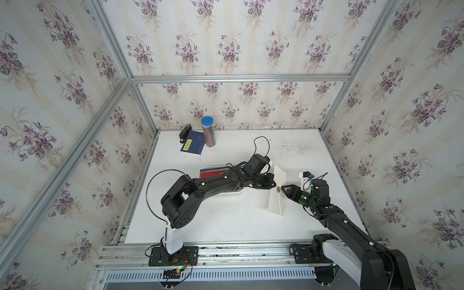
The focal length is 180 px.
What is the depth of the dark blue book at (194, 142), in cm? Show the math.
Real size ≈ 13.1 cm
Edge pixels: (185, 139), (203, 146)
Apparent size = √((203 - 185)² + (146 - 139)²) = 19 px
Depth = focal length · real size / apparent size = 180 · 13.1 / 19 = 124.1 cm
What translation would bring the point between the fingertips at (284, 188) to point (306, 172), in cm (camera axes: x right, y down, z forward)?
8.1, -9.1, -6.9
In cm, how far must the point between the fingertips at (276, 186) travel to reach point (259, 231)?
22.2
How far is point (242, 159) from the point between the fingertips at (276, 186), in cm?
29.7
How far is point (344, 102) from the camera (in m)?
1.06
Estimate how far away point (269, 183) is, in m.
0.74
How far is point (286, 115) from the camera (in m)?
1.20
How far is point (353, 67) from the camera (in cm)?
93.0
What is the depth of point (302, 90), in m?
1.07
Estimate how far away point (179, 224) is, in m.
0.48
